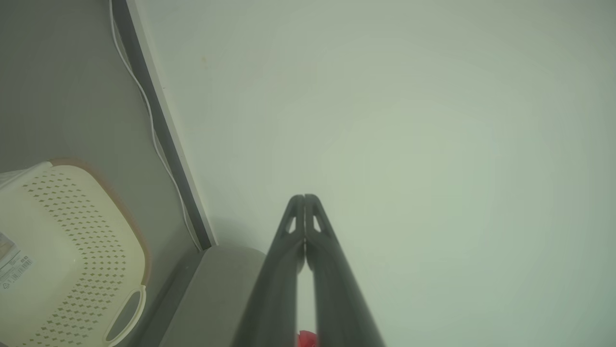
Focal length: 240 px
Give me the range from the camera to the spot at pixel (391, 50). Use cm.
57.0 cm
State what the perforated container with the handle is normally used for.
It is normally used for holding and carrying things such as laundry.
Next: the spot at pixel (440, 46) or the basket @ (67, 250), which is closer to the camera?
The basket @ (67, 250)
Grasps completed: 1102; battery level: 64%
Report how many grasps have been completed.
1102 grasps have been completed.
Quick one: depth of the spot at pixel (389, 330)? Use cm.
109.4 cm
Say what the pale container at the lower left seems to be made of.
It seems to be made of molded plastic.
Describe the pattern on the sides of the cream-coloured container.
Rows of small holes
If I'm looking through this camera, how far away is the spot at pixel (558, 40)? Use cm.
53.0 cm
